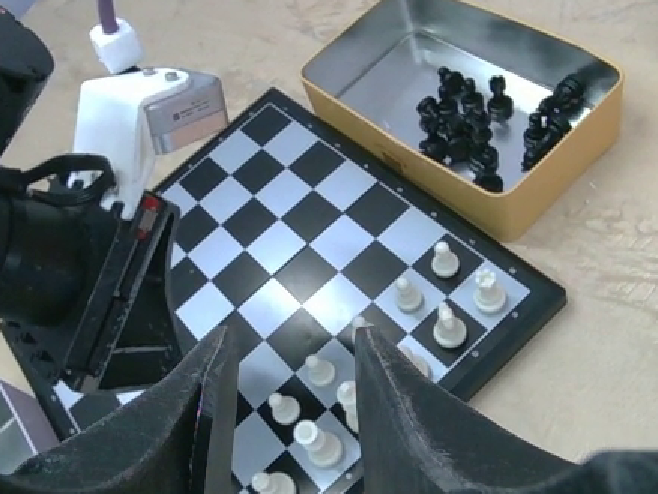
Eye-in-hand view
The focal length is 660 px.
<question>From the wrist camera view, is the white pawn at pixel (319, 442) on the gripper's left side? Reply YES or NO.</question>
<answer>NO</answer>
<question>Could you work out how far sideways the hand must move to line up with the board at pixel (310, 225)? [mm]</question>
<answer>7 millimeters to the right</answer>
<question>Along the approach vector, what's the offset from the TCP to the white pawn at pixel (319, 442)? [mm]</question>
<answer>58 millimeters</answer>
<question>How far forward, along the gripper's axis, is the board from the tips of the jaws? [mm]</question>
<answer>216 millimeters</answer>
